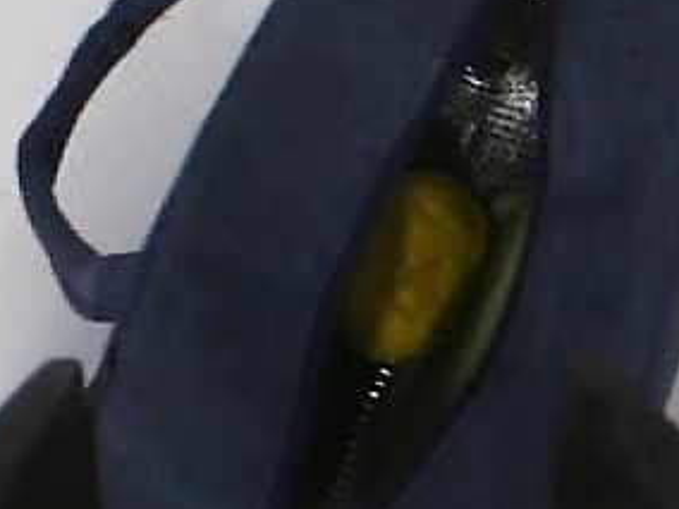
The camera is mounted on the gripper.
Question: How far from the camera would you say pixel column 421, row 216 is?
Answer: 38.1cm

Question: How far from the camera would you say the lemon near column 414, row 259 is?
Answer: 37.8cm

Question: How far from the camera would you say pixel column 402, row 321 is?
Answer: 37.9cm

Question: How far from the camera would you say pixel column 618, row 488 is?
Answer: 9.6cm

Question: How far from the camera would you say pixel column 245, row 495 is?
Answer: 28.0cm

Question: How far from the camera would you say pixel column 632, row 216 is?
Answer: 28.5cm

